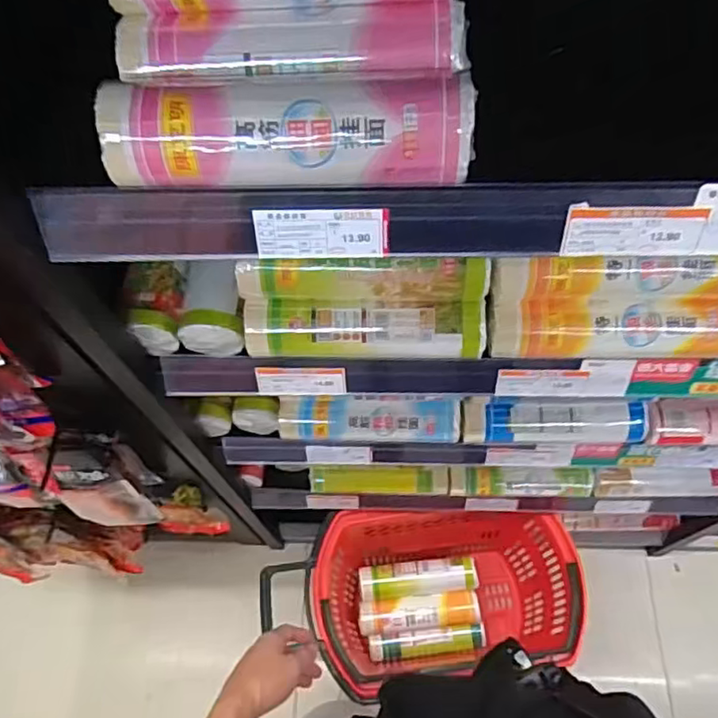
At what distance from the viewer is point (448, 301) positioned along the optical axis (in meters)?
0.595

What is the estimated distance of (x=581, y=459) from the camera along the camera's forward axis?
0.872 m

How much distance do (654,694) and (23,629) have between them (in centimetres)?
131.0

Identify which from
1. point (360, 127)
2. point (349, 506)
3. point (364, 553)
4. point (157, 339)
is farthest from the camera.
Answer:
point (364, 553)

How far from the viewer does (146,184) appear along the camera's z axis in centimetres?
41.1

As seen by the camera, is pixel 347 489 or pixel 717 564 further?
pixel 717 564

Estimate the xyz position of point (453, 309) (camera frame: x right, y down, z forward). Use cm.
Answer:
(9.3, -4.9, 60.0)

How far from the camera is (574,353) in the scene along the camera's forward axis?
60.0 centimetres

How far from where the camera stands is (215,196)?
0.426m

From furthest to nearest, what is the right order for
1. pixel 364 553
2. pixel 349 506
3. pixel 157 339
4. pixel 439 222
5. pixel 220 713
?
pixel 364 553 → pixel 349 506 → pixel 157 339 → pixel 220 713 → pixel 439 222

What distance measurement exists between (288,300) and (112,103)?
25.2 centimetres

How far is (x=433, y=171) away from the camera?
1.299 feet

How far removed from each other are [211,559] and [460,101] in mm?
1343

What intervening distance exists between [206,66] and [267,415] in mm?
496

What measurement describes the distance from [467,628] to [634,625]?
1.193ft

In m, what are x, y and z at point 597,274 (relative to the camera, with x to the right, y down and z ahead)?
(0.217, -0.077, 0.554)

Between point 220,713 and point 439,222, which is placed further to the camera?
point 220,713

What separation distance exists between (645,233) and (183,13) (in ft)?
1.161

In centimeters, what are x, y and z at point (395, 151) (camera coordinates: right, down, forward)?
(2.3, -13.2, 38.8)

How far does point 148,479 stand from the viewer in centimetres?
91.5

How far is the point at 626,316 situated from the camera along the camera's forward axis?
588mm

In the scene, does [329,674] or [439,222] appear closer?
[439,222]

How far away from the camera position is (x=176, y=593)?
1.428 meters
